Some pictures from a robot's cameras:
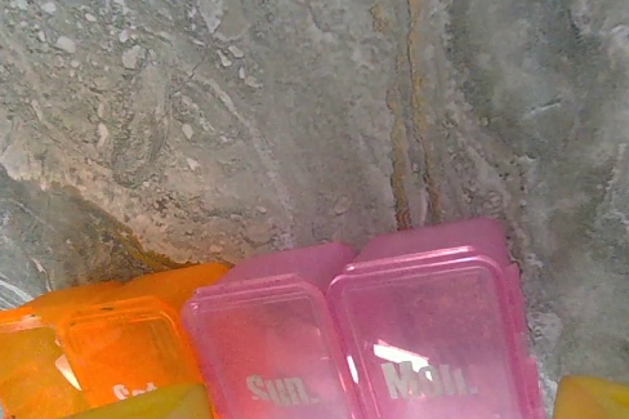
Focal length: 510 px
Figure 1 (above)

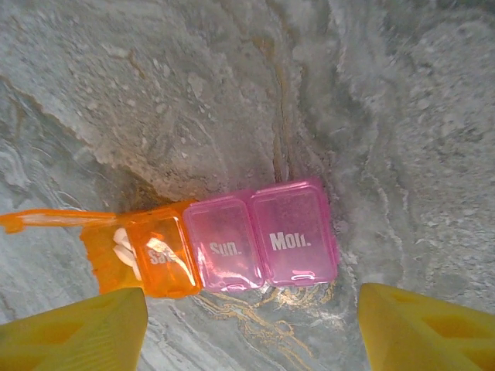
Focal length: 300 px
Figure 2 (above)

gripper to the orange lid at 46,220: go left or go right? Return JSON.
{"result": "left"}

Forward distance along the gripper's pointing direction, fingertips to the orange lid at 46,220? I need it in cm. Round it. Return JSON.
{"result_cm": 3}

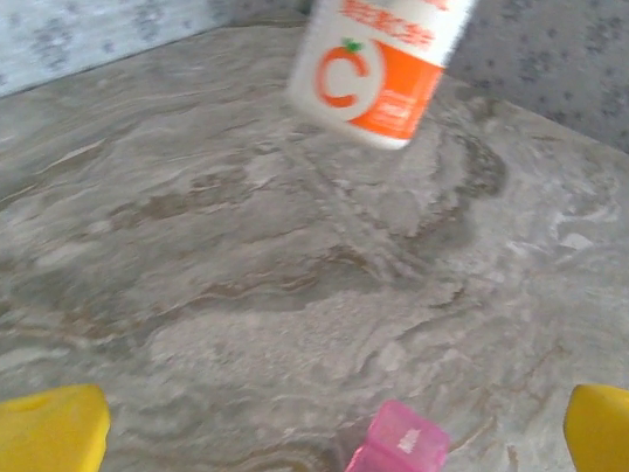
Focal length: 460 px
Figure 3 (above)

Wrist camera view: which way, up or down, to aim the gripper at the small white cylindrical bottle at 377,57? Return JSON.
{"result": "up"}

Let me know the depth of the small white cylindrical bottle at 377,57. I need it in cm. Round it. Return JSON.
{"result_cm": 13}

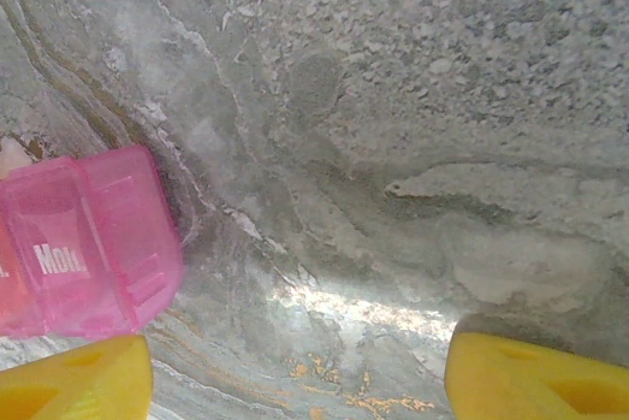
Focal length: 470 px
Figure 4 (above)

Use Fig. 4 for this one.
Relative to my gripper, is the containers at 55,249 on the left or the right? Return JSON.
{"result": "left"}

